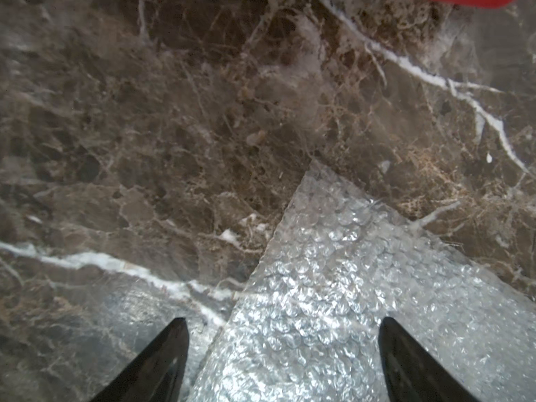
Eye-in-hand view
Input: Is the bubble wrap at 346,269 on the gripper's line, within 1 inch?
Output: no
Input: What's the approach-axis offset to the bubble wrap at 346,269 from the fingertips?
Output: Approximately 5 centimeters.
